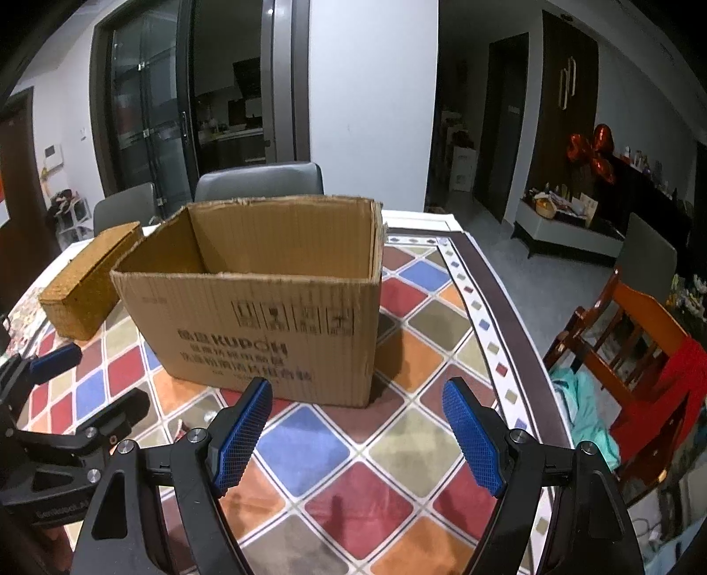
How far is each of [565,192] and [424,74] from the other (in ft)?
5.763

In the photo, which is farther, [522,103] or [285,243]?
[522,103]

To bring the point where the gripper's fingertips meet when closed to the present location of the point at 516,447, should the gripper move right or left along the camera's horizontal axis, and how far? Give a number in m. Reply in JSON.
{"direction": "right", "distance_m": 0.049}

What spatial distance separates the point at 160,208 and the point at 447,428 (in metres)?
2.001

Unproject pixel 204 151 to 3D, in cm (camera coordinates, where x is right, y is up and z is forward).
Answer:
(-199.4, 200.2, 273.5)

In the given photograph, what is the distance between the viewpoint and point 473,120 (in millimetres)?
2663

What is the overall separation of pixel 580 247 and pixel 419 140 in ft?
6.003

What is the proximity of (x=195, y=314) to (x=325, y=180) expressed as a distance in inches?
50.18

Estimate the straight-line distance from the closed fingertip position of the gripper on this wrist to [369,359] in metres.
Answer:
0.070

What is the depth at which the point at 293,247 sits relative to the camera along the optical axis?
301 mm

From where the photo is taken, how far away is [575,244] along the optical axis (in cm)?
178.4

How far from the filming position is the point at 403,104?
1013 millimetres

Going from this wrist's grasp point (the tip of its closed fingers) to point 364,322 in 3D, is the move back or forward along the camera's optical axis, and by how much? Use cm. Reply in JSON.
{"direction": "forward", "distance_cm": 4.2}

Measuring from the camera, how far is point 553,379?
0.421 metres

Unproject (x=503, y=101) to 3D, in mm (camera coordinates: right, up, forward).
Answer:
(1583, 2199, 2010)

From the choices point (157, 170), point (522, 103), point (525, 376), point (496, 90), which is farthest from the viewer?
point (496, 90)

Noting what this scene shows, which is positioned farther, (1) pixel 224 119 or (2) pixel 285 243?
(1) pixel 224 119

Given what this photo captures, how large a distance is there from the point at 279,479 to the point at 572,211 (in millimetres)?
2559

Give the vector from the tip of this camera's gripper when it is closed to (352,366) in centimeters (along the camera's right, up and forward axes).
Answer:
(-0.5, -1.0, 7.2)

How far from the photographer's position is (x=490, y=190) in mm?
2683

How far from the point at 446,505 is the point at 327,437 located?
12.6cm

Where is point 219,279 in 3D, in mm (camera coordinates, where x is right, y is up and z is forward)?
(-87, 16, 156)

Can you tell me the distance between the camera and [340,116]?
1061 millimetres

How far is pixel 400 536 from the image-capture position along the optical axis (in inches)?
6.21

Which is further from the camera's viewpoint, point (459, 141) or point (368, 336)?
point (459, 141)

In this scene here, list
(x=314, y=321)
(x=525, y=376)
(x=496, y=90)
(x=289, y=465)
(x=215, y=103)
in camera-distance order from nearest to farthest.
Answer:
(x=314, y=321) → (x=289, y=465) → (x=525, y=376) → (x=496, y=90) → (x=215, y=103)

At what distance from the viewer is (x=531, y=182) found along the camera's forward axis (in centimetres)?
183.9
